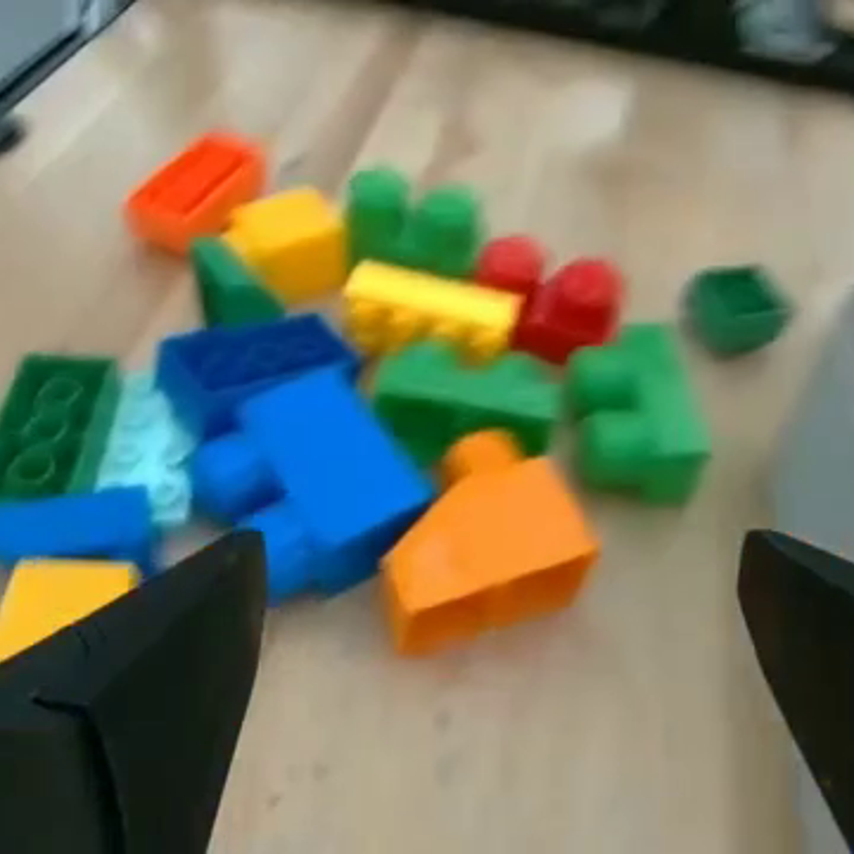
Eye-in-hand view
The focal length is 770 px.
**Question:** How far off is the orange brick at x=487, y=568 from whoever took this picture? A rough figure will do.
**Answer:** approx. 9 in

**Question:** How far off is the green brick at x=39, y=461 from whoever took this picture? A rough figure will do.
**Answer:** approx. 9 in

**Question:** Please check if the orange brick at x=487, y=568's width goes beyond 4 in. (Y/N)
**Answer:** N

